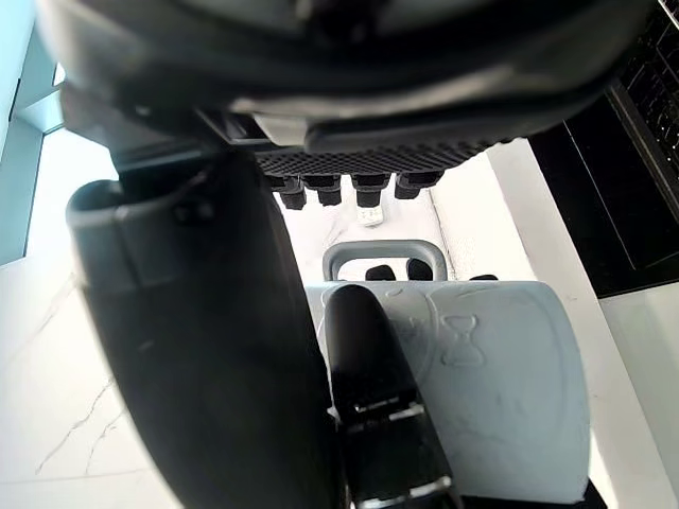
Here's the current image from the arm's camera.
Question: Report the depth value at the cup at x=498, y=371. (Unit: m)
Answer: 0.086 metres

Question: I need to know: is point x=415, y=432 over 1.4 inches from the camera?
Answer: Yes

